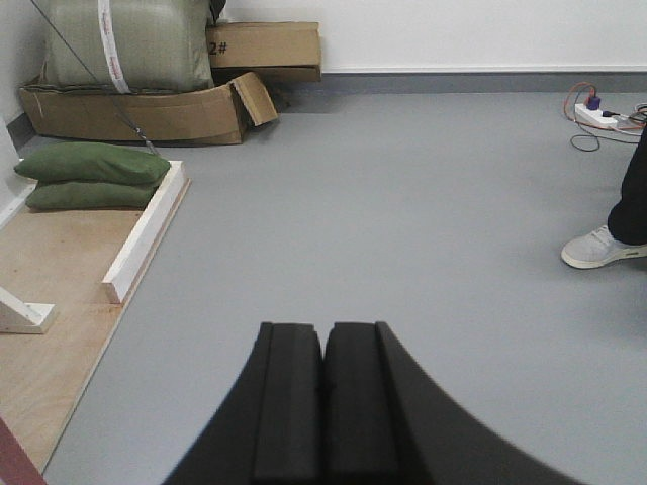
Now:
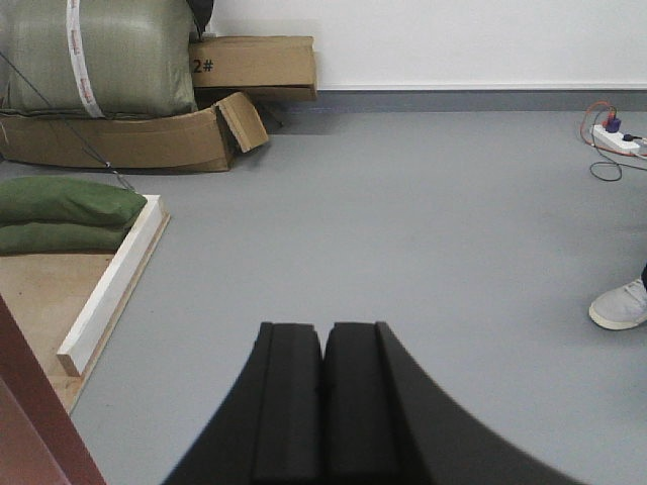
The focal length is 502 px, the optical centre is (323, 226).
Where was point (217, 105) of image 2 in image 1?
[232, 82]
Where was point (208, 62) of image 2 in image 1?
[223, 44]
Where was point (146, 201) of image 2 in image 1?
[170, 165]
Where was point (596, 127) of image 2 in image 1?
[579, 105]
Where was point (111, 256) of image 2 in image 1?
[140, 211]
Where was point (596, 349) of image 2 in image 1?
[566, 283]
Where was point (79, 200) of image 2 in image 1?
[113, 161]
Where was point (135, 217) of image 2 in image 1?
[162, 178]
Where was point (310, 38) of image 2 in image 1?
[316, 24]
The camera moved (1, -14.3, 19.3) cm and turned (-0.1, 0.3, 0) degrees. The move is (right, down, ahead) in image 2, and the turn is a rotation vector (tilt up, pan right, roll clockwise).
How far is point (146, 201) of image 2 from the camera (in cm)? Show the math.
In image 1: (170, 165)
Lens distortion: small
With the camera's turn undone = (170, 165) rotated by (0.1, -0.3, 0) degrees = (167, 164)
Disparity in y = 164 - 201 = -37 px
Pixels from centre = 164 - 226 = -62 px
Depth = (focal length × move down - pixels from centre × move ahead) / disparity = (502 × (-14.3) - (-62) × 19.3) / (-37) = (-7178.6 - (-1196.6)) / (-37) = -5982 / (-37) = 161.7 cm
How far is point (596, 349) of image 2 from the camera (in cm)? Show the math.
In image 1: (566, 283)
Lens distortion: small
With the camera's turn undone = (566, 283) rotated by (0.1, -0.3, 0) degrees = (563, 282)
Disparity in y = 282 - 349 = -67 px
Pixels from centre = 282 - 226 = 56 px
Depth = (focal length × move down - pixels from centre × move ahead) / disparity = (502 × (-14.3) - 56 × 19.3) / (-67) = (-7178.6 - 1080.8) / (-67) = -8259.4 / (-67) = 123.3 cm
